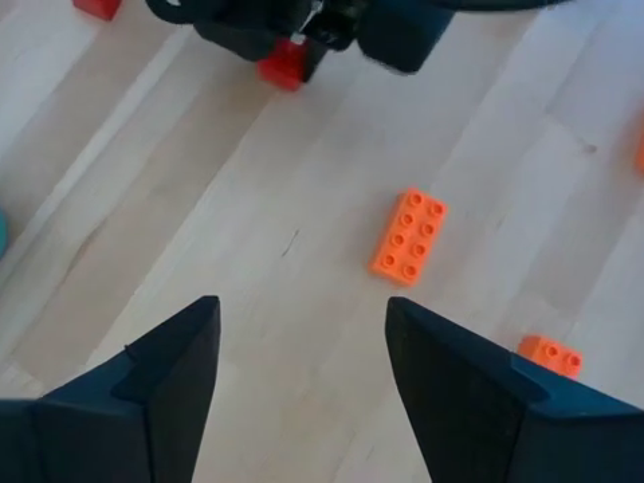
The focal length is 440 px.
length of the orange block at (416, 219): 7 centimetres
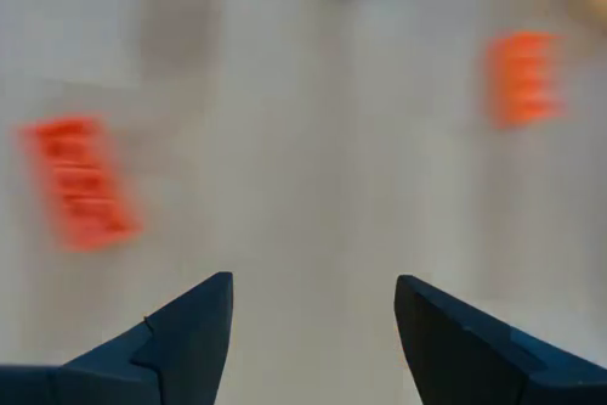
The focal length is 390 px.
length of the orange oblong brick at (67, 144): 7 centimetres
